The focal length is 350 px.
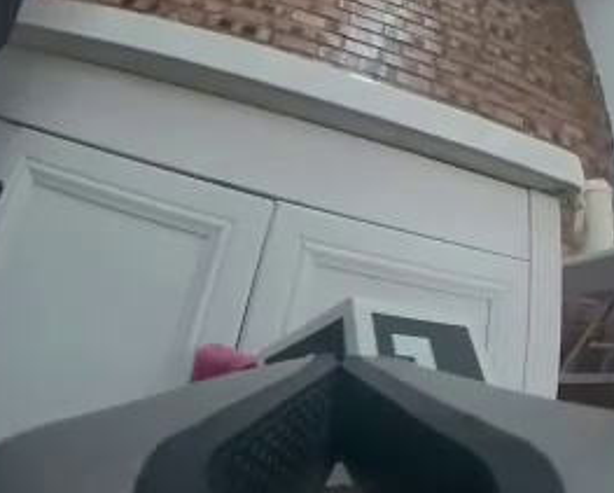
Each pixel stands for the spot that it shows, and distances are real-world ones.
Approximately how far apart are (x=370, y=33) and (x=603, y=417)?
3.890ft

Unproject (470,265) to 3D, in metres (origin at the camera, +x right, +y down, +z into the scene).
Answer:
(0.169, 0.023, 0.347)

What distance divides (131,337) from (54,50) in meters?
0.321

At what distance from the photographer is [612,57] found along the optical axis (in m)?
1.097

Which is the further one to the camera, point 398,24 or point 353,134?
point 398,24

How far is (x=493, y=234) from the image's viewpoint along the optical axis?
1.183 ft

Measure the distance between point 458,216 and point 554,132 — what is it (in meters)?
1.079

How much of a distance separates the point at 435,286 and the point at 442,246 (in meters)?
0.042

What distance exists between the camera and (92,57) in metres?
0.321

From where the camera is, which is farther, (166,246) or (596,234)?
(596,234)

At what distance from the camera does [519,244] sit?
364 mm

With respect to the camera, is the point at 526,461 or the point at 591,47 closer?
the point at 526,461

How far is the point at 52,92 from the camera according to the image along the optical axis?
31.9cm

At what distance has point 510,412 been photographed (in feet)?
0.234

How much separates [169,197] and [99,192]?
0.226ft

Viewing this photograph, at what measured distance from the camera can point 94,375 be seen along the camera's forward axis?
0.282 metres

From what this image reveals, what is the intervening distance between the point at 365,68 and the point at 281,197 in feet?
2.663

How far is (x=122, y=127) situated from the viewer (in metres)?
0.325

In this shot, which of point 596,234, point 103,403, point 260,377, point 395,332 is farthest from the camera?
point 596,234

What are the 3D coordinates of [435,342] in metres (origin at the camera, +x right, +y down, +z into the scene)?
(0.049, 0.038, 0.130)

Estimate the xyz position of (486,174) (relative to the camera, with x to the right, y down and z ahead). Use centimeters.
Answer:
(21.0, -8.1, 37.4)

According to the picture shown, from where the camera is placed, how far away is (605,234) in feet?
1.954

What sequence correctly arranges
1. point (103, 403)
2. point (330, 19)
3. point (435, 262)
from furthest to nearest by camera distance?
point (330, 19), point (435, 262), point (103, 403)
